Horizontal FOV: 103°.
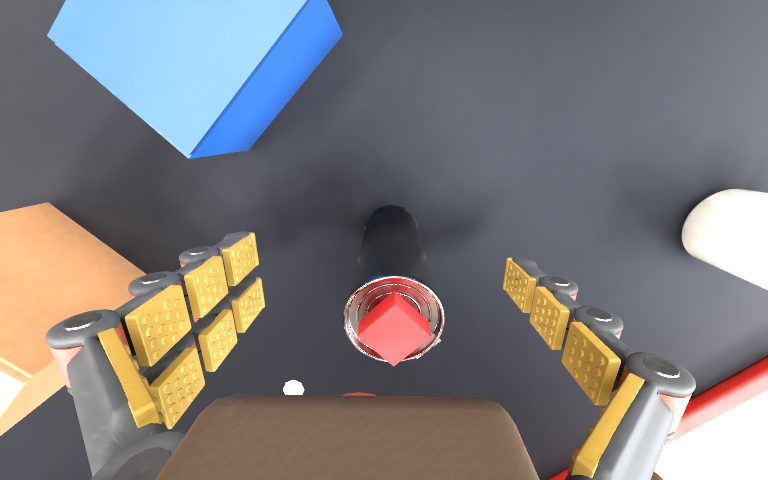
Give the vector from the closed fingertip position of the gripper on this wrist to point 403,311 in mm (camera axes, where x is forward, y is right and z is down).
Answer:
(-55, 8, 9)

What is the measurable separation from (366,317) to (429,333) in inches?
1.01

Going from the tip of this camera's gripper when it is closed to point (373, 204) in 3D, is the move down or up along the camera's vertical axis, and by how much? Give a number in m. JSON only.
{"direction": "up", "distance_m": 0.044}

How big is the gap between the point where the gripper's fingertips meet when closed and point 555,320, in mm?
85

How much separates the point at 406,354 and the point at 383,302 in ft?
0.072

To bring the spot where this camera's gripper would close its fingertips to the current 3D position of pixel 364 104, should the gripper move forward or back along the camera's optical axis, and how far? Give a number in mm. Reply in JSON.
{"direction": "forward", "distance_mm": 41}

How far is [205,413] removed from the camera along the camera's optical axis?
0.029m

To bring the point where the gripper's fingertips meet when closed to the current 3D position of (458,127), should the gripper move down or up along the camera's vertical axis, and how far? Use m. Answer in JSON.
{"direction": "up", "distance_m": 0.095}

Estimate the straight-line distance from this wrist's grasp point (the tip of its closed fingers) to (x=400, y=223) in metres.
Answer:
0.037

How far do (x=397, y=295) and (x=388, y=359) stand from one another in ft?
0.083

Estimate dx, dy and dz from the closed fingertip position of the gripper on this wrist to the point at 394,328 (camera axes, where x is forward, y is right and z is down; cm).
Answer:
(-5.2, 0.5, 1.6)

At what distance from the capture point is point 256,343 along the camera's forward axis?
27.6 centimetres

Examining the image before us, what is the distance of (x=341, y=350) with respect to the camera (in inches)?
10.93

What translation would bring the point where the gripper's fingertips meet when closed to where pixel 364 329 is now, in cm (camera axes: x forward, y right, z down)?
(-5.2, -0.6, 1.7)

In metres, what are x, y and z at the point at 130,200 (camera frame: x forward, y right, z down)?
(0.233, -0.192, -0.030)

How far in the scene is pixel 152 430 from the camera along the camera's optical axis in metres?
0.059

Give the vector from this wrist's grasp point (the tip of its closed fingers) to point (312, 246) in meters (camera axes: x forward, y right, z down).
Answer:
(0.076, -0.056, -0.012)

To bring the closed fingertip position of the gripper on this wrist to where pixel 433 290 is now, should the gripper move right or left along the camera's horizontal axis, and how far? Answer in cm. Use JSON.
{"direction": "right", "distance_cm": 2.1}

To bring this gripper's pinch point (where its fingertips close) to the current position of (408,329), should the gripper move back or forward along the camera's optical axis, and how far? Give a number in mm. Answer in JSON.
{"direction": "back", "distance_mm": 52}

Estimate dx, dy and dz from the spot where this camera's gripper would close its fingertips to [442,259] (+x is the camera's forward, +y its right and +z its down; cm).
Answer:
(7.8, 4.8, -0.1)
